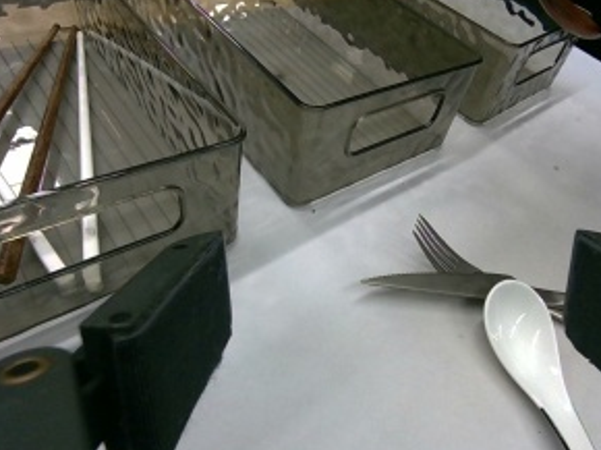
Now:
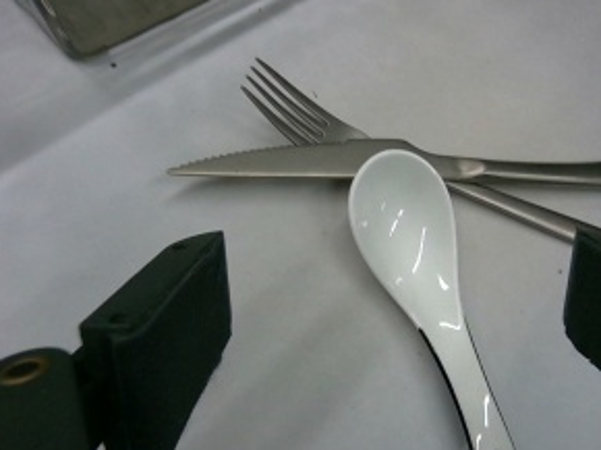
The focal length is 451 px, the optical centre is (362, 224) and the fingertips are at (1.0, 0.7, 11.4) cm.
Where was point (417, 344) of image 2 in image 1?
[539, 422]
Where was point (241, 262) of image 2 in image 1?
[405, 349]
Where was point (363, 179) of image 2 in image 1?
[493, 297]
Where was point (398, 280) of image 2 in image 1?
[521, 372]
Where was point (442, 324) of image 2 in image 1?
[557, 406]
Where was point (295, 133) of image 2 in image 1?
[439, 265]
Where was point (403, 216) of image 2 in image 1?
[519, 324]
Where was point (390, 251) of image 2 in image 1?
[512, 350]
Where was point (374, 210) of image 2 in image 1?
[500, 319]
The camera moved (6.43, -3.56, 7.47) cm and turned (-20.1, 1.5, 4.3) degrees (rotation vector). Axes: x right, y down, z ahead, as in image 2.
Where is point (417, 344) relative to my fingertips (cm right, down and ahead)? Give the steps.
Match in image 1: (539, 422)
Lens distortion: small
Corrected for the turn = (539, 422) rotated by (20.1, -1.5, -4.3) degrees = (520, 240)
Parallax in y = 240 - 344 = -104 px
Pixels from centre = 240 - 224 = 16 px
Depth = (focal length * move down - pixels from centre * move ahead) / parallax = (451 * (-3.56) - 16 * 7.47) / (-104) = (-1605.56 - 119.52) / (-104) = -1725.08 / (-104) = 16.6 cm
Right of the camera = (x - centre x) * depth / focal length = (417 - 362) * 16.6 / 451 = 2.0 cm
Down from the camera = (y - centre y) * depth / focal length = (344 - 224) * 16.6 / 451 = 4.4 cm
From the fingertips = (right, down, depth) - fingertips = (2.0, 4.4, 16.6) - (1.0, 0.7, 11.4) = (1.0, 3.7, 5.2) cm
If I closed now, would that point be between the fingertips? no
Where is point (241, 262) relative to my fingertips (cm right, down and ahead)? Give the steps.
Match in image 1: (405, 349)
Lens distortion: small
Corrected for the turn = (405, 349) rotated by (20.1, -1.5, -4.3) degrees = (395, 185)
Parallax in x = 395 - 241 = 154 px
Pixels from centre = 395 - 362 = 33 px
Depth = (focal length * move right - pixels from centre * move ahead) / parallax = (451 * 6.43 - 33 * 7.47) / 154 = (2899.93 - 246.51) / 154 = 2653.42 / 154 = 17.2 cm
Right of the camera = (x - centre x) * depth / focal length = (241 - 362) * 17.2 / 451 = -4.6 cm
Down from the camera = (y - centre y) * depth / focal length = (262 - 224) * 17.2 / 451 = 1.4 cm
From the fingertips = (right, down, depth) - fingertips = (-4.6, 1.4, 17.2) - (1.0, 0.7, 11.4) = (-5.6, 0.7, 5.8) cm
If I closed now, would that point be between the fingertips? no
